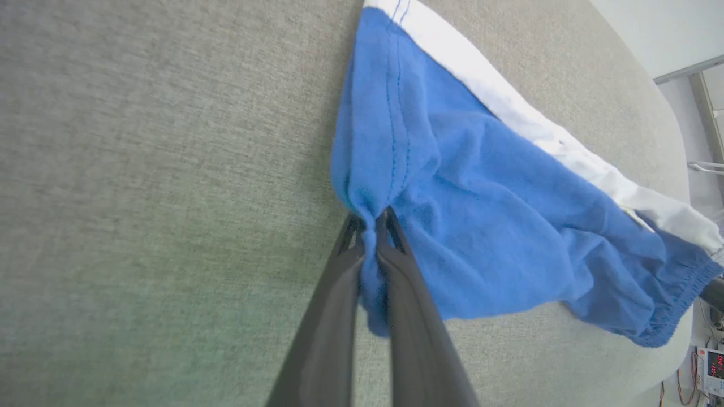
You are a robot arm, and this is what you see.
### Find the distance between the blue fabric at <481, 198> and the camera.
15.3 cm

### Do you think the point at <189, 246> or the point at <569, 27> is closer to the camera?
The point at <189, 246>

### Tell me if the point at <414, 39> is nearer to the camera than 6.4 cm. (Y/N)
N

